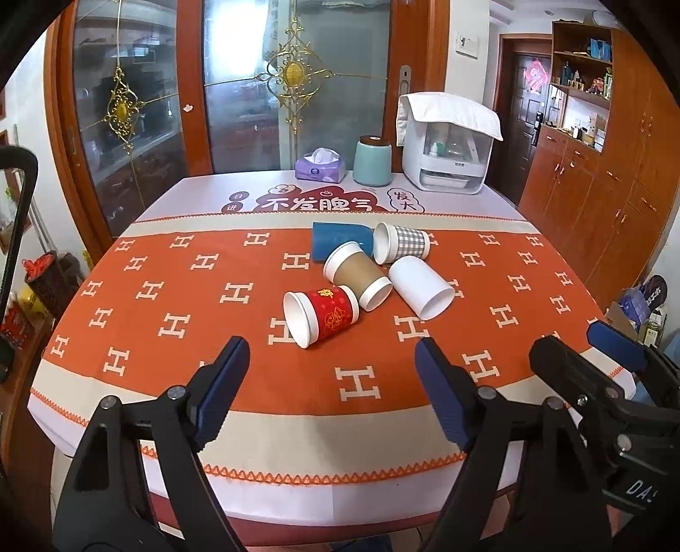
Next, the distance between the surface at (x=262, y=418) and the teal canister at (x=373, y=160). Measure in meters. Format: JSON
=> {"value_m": 0.702}
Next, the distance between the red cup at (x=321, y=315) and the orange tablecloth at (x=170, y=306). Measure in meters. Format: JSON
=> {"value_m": 0.271}
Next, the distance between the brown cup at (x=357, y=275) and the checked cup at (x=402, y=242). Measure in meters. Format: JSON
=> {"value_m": 0.121}
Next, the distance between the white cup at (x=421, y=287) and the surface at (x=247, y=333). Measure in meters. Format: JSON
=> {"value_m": 0.260}
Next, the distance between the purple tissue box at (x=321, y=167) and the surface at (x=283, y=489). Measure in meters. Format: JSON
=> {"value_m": 0.782}
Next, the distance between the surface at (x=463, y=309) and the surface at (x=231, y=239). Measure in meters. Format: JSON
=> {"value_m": 0.478}
